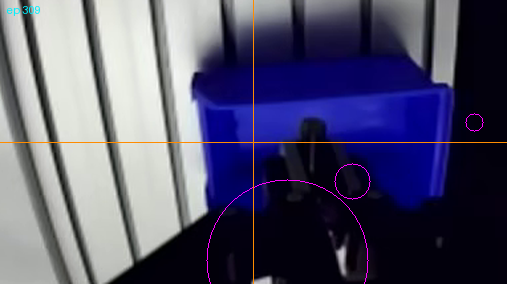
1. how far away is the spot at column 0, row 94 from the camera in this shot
I'd say 35.9 cm.
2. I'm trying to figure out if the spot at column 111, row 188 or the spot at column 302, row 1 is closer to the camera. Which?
I'd say the spot at column 302, row 1.
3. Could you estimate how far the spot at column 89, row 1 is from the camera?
About 34.6 cm from the camera.
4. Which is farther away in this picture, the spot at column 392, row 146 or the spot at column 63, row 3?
Farther: the spot at column 392, row 146
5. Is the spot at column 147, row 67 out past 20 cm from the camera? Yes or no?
yes
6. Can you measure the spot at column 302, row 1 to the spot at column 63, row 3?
The distance is about 17.2 cm.
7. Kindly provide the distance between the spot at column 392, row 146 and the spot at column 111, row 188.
Looks like 23.2 cm.
